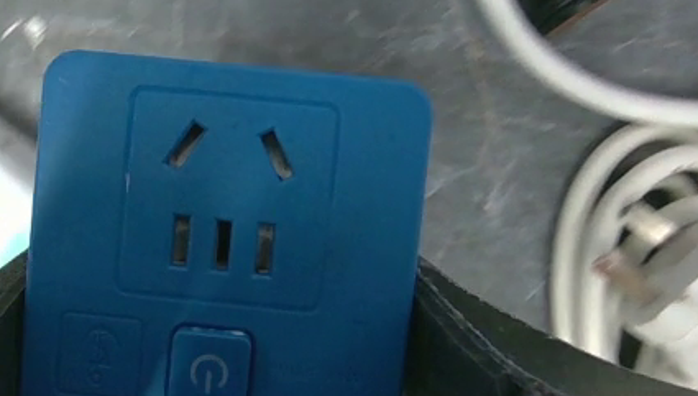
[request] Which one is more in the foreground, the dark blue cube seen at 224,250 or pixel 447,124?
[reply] Comparing how far the dark blue cube seen at 224,250 and pixel 447,124 are from the camera, the nearer is the dark blue cube seen at 224,250.
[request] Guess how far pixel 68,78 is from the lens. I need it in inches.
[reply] Pixel 68,78 lies at roughly 3.9 in from the camera.
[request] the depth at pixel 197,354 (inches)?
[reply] Pixel 197,354 appears at a camera distance of 4.0 in.
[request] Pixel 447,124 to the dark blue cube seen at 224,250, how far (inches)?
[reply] From pixel 447,124 to the dark blue cube seen at 224,250 it is 4.7 in.
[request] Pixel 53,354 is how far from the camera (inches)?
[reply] Pixel 53,354 is at a depth of 4.0 in.
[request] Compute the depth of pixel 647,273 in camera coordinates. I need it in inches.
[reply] Pixel 647,273 appears at a camera distance of 8.0 in.
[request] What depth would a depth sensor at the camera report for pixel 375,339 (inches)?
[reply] The camera sees pixel 375,339 at a depth of 4.3 in.
